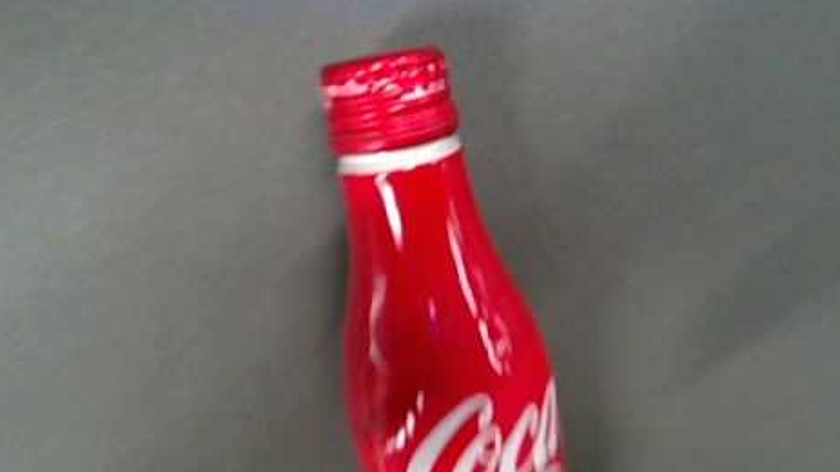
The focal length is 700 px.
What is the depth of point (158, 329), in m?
0.184
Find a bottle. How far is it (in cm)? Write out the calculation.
Position in the image: (459, 431)
Edge pixels: (349, 417), (554, 381)
Apparent span = √((554 − 349)² + (417 − 381)²) = 208 px
Actual span ≈ 4.8 cm
Depth = focal length × actual span / apparent span = 700 × 4.8 / 208 = 16.2 cm
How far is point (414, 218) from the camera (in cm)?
14.4
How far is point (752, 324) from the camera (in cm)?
19.1
